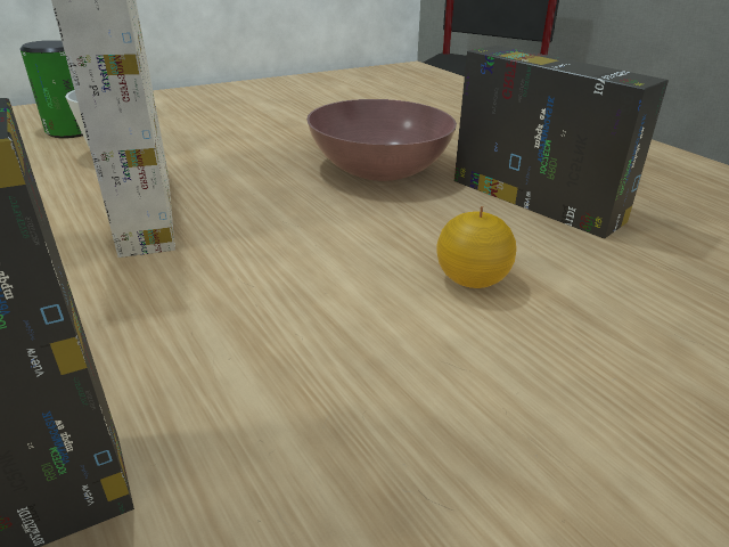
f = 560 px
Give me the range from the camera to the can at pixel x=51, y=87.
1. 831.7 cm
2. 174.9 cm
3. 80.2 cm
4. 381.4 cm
3
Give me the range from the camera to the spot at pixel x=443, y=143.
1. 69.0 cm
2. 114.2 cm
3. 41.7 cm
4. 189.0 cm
1
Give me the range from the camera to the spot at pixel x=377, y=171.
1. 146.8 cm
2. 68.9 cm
2
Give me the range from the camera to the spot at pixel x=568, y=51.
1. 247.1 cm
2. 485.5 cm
1
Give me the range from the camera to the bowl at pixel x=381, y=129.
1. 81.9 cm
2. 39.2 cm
1
